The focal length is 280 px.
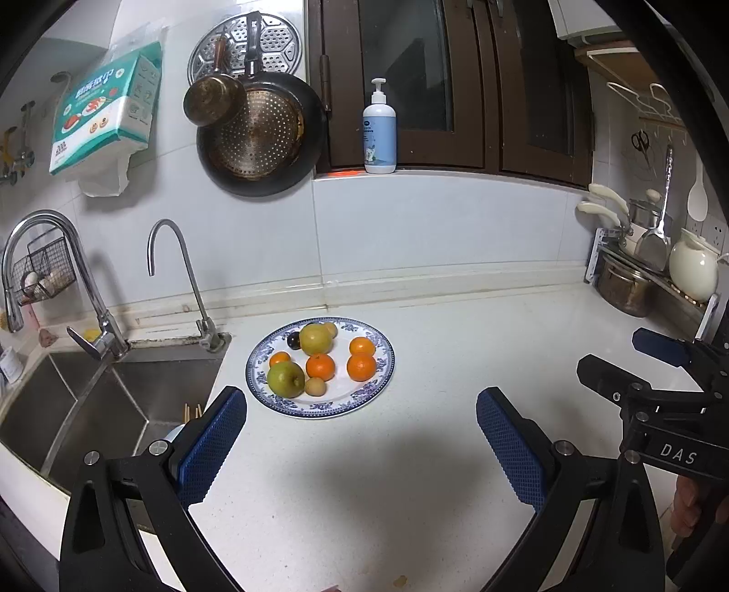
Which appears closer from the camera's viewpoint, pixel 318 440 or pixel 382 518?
pixel 382 518

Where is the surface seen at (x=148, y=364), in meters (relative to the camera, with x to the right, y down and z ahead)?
(-0.430, 0.112, 0.439)

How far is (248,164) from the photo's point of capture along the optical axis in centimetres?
37.6

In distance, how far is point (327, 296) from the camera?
54.3 cm

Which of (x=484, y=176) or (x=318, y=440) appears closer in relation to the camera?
(x=318, y=440)

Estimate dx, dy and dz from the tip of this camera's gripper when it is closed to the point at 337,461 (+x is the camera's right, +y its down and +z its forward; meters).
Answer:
(-0.025, 0.128, 0.138)

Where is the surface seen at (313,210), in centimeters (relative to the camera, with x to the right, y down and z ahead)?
(-8.4, -17.5, 46.9)

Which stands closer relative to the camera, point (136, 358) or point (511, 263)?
point (136, 358)

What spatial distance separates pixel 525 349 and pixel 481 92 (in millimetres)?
537

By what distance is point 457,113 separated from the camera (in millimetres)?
453

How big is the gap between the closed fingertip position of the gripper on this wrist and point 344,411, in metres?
0.202

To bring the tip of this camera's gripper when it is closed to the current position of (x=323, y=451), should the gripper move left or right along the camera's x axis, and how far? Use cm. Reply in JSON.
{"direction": "left", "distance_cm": 4.2}

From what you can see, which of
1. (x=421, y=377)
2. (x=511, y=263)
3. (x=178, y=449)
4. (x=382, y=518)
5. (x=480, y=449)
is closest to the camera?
(x=178, y=449)

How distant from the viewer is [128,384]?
45.4cm

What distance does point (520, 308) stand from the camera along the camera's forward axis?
51.5 cm

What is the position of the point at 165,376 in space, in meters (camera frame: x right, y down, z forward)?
(-0.397, 0.136, 0.455)

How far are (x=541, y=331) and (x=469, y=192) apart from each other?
0.979 ft

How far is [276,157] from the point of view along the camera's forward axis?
376 mm

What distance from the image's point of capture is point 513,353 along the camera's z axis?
0.400 metres

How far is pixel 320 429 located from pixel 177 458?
0.868 ft

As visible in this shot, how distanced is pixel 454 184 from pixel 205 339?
53.1cm

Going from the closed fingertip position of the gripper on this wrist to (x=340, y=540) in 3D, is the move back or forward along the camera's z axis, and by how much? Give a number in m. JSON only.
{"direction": "forward", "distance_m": 0.059}

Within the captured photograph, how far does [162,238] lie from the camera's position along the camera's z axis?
0.446m

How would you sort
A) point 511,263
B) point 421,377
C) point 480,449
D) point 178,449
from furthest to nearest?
1. point 511,263
2. point 421,377
3. point 480,449
4. point 178,449

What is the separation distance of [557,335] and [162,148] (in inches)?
31.90

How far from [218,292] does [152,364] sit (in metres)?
0.208

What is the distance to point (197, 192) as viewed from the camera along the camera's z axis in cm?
41.6
